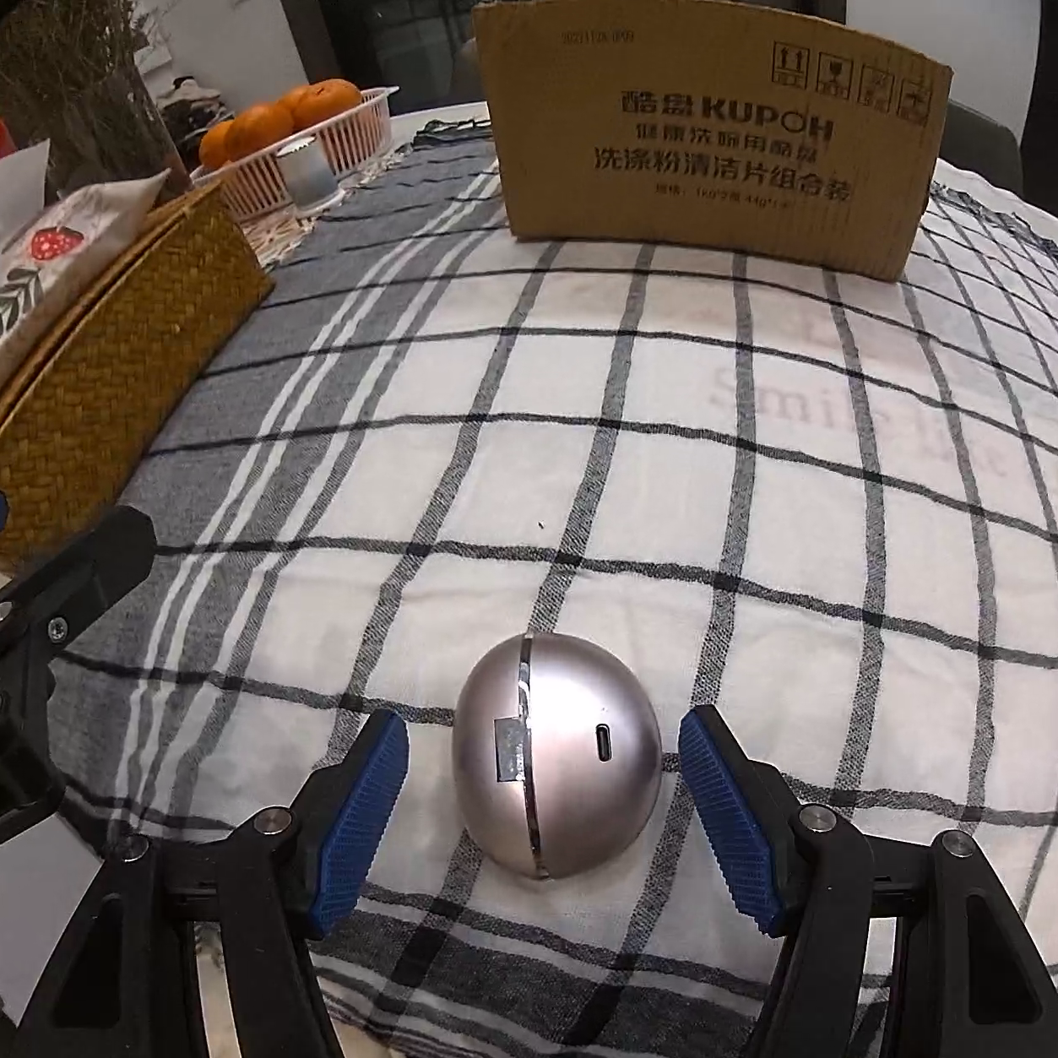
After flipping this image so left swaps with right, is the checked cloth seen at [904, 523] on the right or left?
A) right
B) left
B)
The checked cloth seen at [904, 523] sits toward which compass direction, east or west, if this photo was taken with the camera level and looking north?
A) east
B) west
A)
